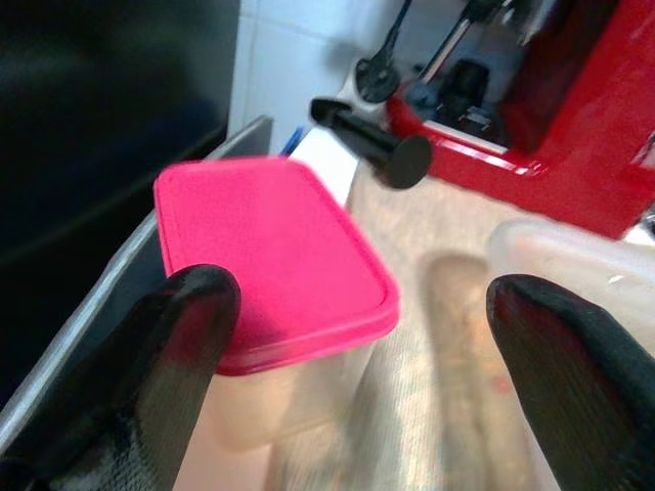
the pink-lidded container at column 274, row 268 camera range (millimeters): 132
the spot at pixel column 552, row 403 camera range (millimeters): 76
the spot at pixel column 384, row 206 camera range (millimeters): 316
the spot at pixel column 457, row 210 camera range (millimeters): 341
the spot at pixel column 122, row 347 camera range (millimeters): 66
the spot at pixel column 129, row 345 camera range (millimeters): 66
